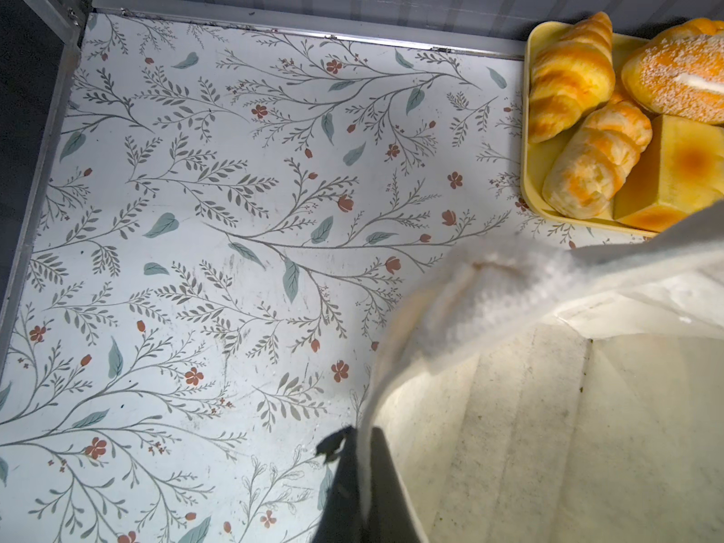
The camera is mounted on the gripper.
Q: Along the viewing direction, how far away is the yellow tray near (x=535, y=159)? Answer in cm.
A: 32.0cm.
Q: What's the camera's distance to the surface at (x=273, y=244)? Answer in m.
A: 0.293m.
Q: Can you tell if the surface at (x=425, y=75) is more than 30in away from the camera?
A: No.
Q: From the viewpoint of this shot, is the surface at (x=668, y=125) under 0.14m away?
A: No.
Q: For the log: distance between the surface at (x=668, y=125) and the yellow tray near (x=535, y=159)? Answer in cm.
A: 11.3cm.
